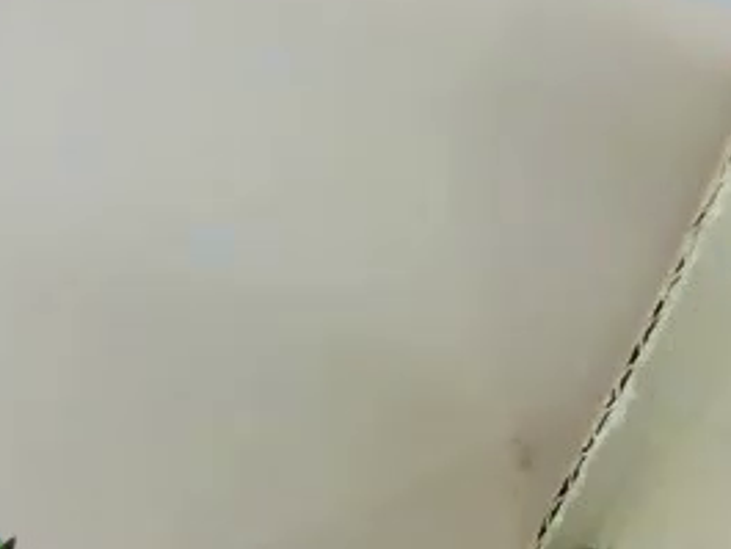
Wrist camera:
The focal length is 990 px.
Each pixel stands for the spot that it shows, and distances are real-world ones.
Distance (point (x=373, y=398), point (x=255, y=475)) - 55 mm
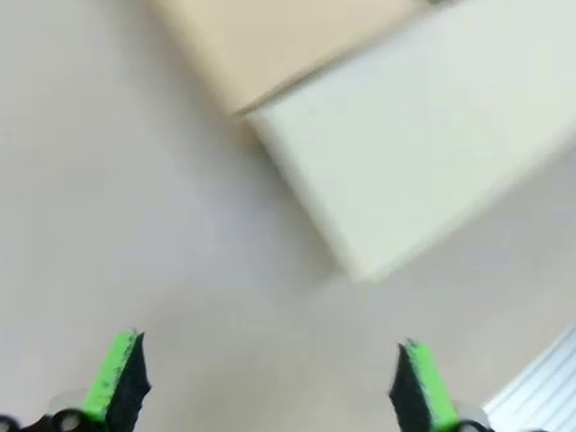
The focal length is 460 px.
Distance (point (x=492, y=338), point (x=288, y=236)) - 223 mm
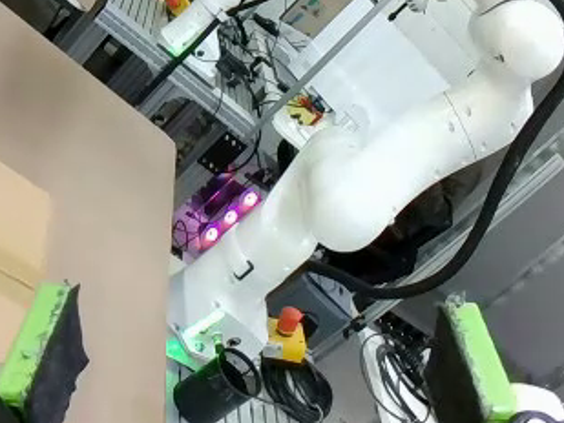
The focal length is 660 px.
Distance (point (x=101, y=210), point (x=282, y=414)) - 359 mm
